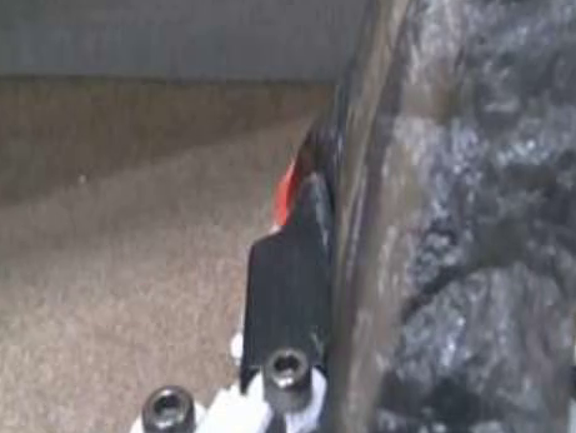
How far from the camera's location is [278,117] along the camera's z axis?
58.7 cm

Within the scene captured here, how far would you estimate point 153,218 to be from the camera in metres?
0.522

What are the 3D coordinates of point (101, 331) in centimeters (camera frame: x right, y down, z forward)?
(-14.6, 6.7, 47.5)

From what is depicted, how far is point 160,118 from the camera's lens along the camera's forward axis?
564 millimetres

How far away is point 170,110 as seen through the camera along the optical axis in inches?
22.44

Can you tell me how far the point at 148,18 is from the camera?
20.65 inches

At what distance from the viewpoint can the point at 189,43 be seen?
21.69 inches

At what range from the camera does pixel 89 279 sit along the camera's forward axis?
0.491 m

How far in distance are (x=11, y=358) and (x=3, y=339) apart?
0.047ft

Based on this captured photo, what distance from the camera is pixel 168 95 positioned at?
576 mm

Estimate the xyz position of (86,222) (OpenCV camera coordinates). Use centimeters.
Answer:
(-17.0, 0.3, 51.0)

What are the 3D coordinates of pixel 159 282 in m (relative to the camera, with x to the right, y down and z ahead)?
(-0.106, 0.040, 0.499)

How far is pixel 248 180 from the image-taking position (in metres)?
0.553

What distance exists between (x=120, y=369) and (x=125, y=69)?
8.49 inches

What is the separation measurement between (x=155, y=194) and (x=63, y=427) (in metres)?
0.165

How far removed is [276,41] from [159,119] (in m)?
0.122
